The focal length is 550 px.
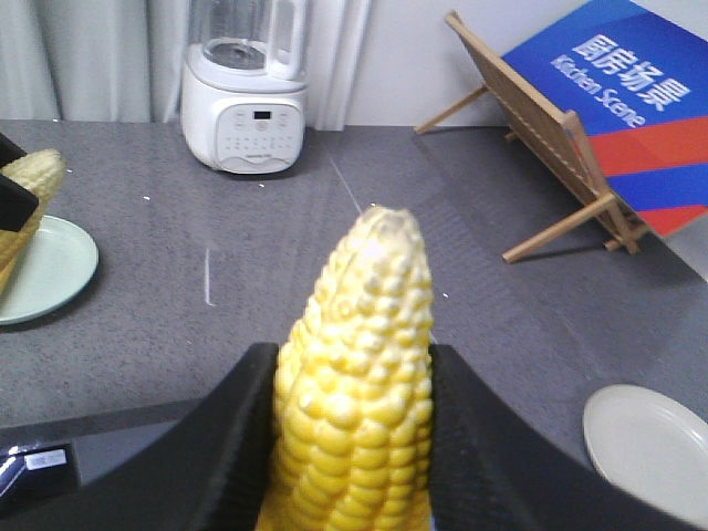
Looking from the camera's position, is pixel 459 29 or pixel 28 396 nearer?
pixel 28 396

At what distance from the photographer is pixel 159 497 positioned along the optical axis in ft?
0.22

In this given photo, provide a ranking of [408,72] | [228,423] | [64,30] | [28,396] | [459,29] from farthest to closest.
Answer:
[408,72] > [459,29] > [64,30] > [28,396] > [228,423]

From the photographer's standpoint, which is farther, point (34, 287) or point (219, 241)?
point (219, 241)

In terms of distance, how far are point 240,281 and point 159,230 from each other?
0.500 feet

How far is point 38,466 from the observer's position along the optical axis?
51.8 cm

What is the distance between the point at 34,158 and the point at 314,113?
0.87m

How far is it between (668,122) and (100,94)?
3.121 feet

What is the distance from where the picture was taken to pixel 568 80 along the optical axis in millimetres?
1034

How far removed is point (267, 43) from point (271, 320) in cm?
44.8

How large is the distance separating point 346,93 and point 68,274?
0.64 metres

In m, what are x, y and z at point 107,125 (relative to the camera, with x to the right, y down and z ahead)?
(-0.437, -0.221, 0.987)

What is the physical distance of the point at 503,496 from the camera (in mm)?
67

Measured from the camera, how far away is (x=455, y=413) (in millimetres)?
90

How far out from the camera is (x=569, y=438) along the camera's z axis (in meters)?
0.67

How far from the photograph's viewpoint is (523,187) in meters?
1.12

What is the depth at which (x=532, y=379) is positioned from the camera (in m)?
0.73

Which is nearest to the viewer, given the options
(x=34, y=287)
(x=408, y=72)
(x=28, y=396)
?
(x=28, y=396)

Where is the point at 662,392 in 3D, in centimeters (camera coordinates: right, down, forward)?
(41.9, 19.4, 75.8)

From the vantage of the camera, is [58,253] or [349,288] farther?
[58,253]

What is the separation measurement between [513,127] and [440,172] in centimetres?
23.3

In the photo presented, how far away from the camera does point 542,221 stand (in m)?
1.03

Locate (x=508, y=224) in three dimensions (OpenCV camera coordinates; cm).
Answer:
(28.0, -4.7, 100.1)
